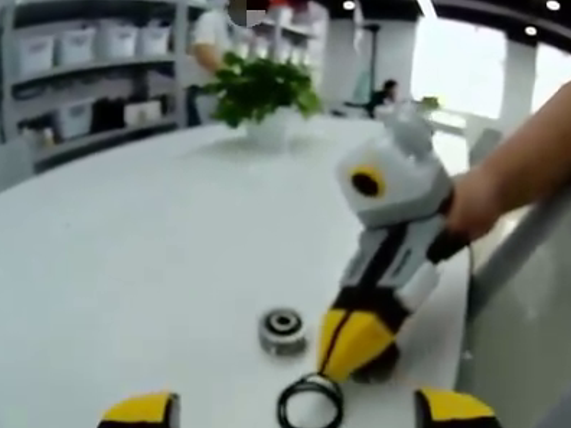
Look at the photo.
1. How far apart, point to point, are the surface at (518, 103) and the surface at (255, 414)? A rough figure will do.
210 inches
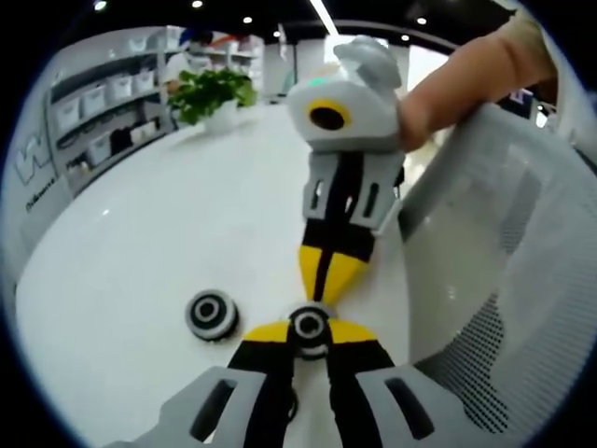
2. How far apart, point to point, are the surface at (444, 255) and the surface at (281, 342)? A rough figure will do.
64 inches
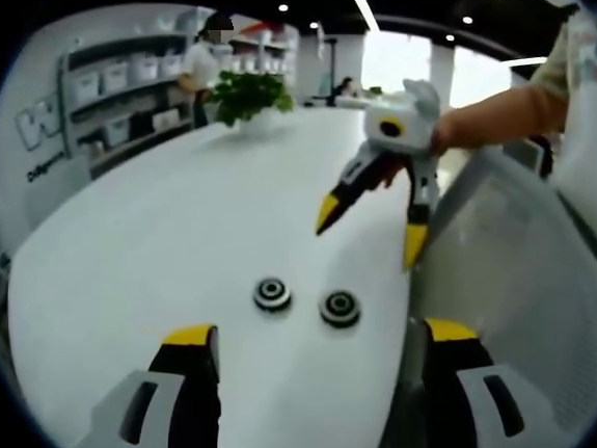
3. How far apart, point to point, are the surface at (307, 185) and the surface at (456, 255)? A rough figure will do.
13 inches
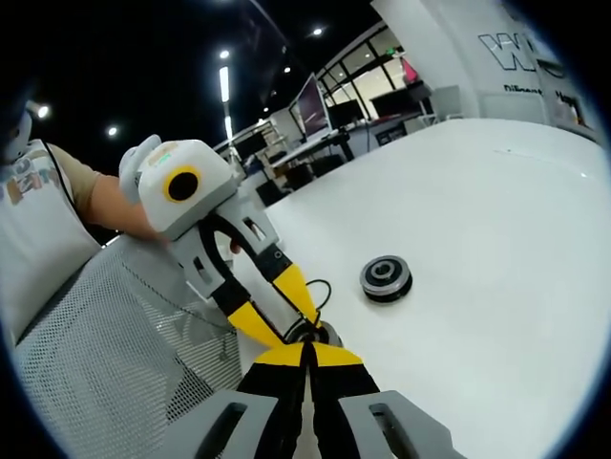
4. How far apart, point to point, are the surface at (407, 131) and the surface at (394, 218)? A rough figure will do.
80 inches
